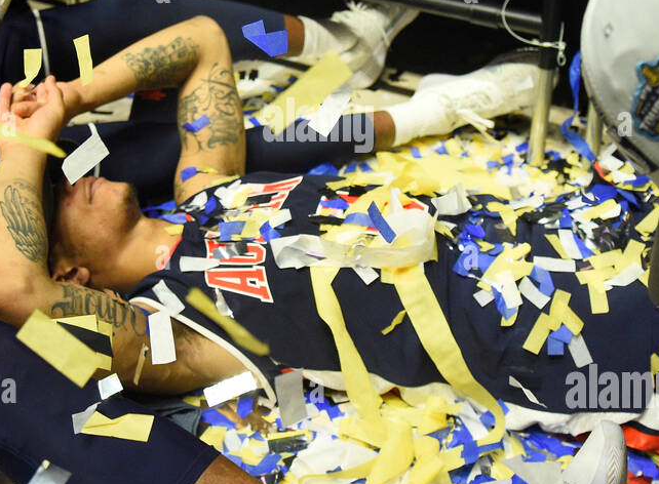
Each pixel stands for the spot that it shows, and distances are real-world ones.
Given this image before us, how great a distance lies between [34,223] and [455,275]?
714 millimetres

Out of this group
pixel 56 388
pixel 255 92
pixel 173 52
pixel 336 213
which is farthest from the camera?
pixel 255 92

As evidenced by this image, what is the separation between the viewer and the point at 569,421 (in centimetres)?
136

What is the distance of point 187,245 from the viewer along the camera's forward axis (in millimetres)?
1492

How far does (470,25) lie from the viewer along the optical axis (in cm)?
273

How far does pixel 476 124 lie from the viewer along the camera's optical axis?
6.72 ft

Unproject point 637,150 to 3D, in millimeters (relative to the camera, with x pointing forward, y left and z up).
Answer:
(784, -288, 87)

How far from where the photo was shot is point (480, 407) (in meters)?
1.43

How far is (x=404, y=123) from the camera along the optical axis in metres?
1.98

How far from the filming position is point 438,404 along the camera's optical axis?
4.72 ft

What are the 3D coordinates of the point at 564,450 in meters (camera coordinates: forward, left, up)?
(1.39, -0.38, -0.33)

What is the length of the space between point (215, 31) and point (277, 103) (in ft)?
1.35

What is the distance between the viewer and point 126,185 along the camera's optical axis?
61.3 inches

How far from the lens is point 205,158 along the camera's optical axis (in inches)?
68.6

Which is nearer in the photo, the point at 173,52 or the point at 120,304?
the point at 120,304

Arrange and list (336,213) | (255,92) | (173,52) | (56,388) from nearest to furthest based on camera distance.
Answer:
(56,388) → (336,213) → (173,52) → (255,92)

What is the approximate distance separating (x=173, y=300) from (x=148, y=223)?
0.77 feet

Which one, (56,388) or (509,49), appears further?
(509,49)

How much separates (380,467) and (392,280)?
0.29 meters

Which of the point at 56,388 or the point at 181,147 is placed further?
the point at 181,147

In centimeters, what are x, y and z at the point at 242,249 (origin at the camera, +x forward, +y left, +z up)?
(145, 15, -1)

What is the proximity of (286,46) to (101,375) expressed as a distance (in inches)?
42.8

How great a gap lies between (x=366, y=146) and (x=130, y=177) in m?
0.54
